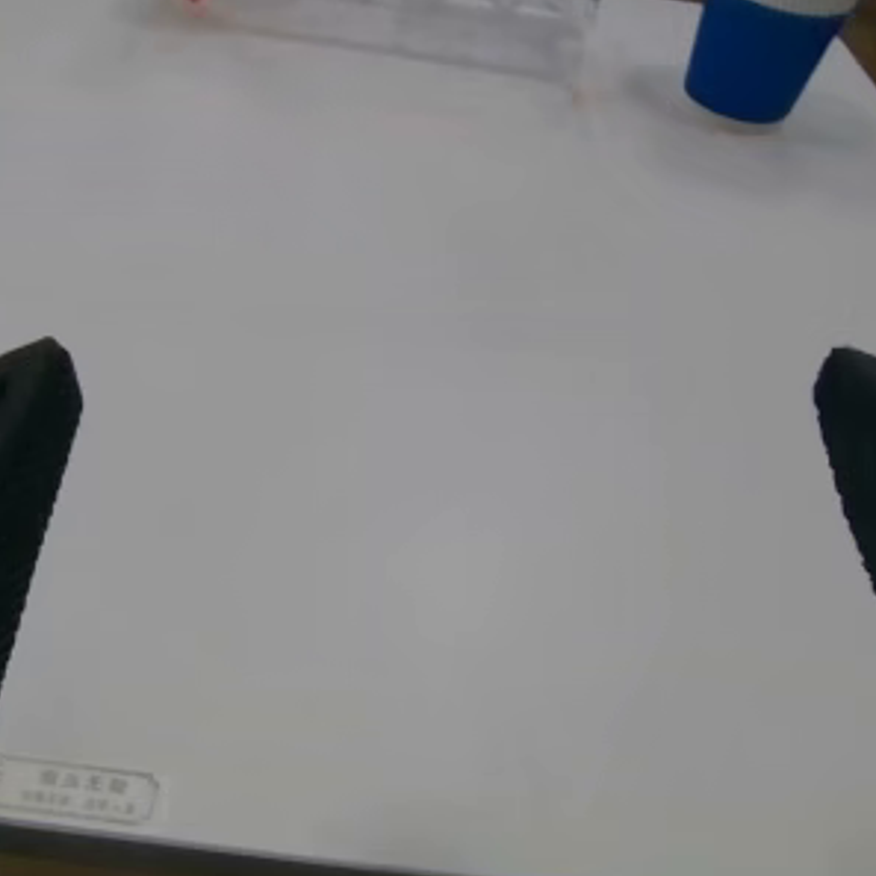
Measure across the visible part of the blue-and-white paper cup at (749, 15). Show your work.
True size ≈ 6.3 cm
Opposite edges: (705, 5), (831, 35)
Size in pixels = √((831 − 705)² + (35 − 5)²) = 130 px
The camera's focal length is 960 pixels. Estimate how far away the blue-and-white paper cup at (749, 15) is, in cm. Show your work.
Distance = focal length × true size / size in pixels = 960 × 6.3 / 130 = 46.5 cm
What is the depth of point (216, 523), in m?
0.28
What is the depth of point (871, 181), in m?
0.49
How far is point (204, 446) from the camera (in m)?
0.30
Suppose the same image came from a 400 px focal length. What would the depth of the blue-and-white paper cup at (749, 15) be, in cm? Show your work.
Distance = focal length × true size / size in pixels = 400 × 6.3 / 130 = 19.4 cm
